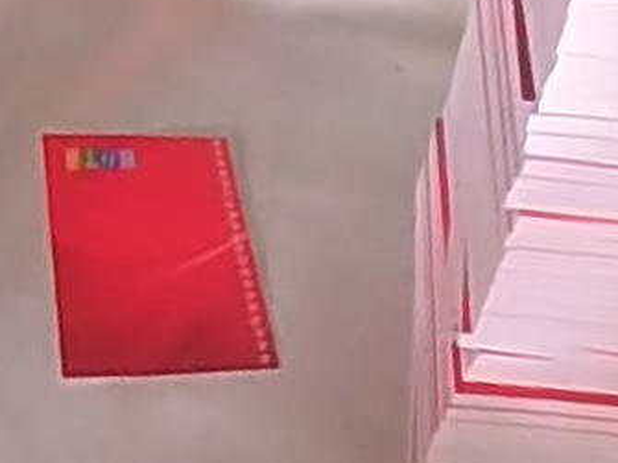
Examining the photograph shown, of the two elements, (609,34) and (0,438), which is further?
(0,438)

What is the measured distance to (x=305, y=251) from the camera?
0.517 metres

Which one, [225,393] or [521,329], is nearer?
[521,329]

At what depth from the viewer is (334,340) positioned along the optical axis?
488 millimetres

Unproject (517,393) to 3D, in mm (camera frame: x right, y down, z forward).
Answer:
(62, 49, 398)

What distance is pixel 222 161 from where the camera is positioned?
0.547 m

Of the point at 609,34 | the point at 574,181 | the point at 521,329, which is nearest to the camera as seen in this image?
the point at 609,34

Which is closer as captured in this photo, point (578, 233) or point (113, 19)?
point (578, 233)

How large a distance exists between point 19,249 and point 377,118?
0.169 m

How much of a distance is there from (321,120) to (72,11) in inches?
5.25

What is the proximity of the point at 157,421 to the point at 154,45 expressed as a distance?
207mm

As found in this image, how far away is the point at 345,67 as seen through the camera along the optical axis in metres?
0.593

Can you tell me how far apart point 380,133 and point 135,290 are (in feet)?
0.451

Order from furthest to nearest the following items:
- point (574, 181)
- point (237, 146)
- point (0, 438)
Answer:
point (237, 146), point (0, 438), point (574, 181)

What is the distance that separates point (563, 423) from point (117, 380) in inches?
6.19

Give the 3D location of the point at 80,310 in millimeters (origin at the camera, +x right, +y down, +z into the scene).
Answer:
(-85, 29, 480)

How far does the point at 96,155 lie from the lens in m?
0.535

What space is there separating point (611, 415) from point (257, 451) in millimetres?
122

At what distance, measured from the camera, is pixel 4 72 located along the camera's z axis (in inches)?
22.15

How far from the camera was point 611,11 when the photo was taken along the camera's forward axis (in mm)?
301

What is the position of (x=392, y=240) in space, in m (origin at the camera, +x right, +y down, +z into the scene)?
(0.033, 0.004, 0.521)

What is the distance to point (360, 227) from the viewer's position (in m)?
0.528

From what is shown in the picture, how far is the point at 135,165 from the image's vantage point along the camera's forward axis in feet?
1.759
